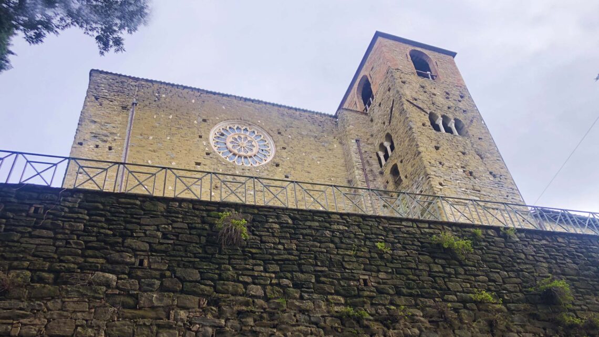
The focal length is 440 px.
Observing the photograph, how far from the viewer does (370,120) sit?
16125 mm

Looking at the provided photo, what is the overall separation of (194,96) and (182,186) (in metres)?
4.05

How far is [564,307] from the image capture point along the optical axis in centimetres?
707

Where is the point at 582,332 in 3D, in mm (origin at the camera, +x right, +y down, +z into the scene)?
(4365, 2529, 6863)

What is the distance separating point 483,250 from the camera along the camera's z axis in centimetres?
777

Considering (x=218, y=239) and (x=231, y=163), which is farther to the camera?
(x=231, y=163)

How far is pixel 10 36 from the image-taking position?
7.39 metres

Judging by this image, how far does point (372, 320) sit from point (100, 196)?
4.24 meters

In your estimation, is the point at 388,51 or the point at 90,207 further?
the point at 388,51

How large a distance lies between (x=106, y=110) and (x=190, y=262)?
26.1ft

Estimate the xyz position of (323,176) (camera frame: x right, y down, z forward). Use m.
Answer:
(0.75, 0.26, 13.61)

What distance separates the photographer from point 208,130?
1316cm

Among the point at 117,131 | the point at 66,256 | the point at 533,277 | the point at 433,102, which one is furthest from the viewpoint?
the point at 433,102

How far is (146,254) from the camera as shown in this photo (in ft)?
19.3

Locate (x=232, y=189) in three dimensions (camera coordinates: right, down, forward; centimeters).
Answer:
(-181, 55, 1200)

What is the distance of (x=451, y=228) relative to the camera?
796 cm

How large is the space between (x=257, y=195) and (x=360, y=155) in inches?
162

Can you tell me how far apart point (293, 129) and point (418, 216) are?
606 centimetres

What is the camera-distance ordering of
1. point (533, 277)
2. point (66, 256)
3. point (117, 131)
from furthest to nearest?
point (117, 131) > point (533, 277) > point (66, 256)

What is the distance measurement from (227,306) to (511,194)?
9733 millimetres

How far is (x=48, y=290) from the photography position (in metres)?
5.17

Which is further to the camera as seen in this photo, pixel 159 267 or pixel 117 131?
pixel 117 131

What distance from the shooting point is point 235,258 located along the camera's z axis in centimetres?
623
